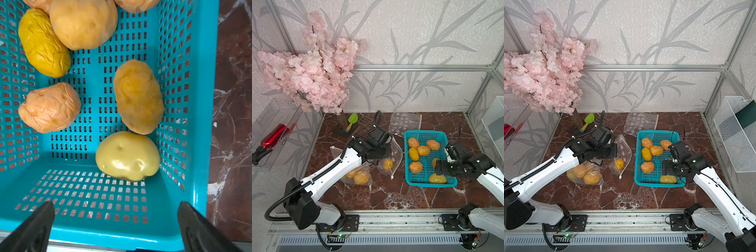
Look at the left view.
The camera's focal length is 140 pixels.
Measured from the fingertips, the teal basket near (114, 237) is 8 cm away.
